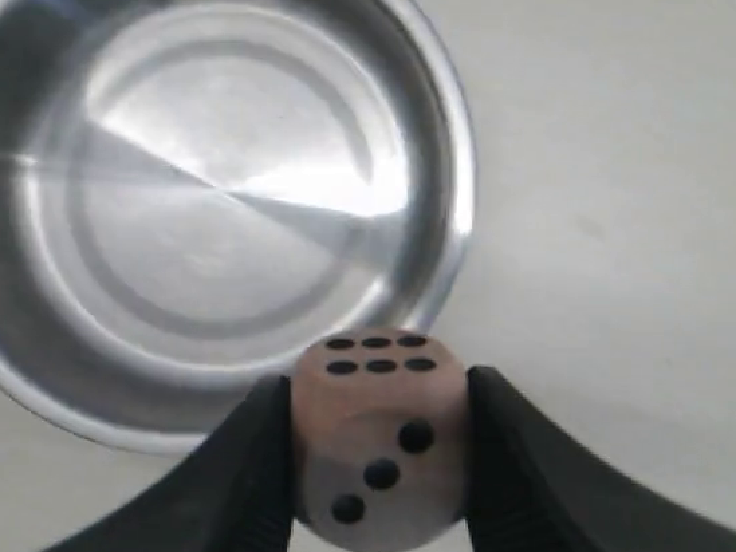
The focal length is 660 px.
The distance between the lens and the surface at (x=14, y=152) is 24 centimetres.
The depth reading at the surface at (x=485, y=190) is 25 centimetres.
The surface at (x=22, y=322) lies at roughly 23 centimetres from the camera.
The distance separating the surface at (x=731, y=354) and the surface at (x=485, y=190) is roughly 11 centimetres.
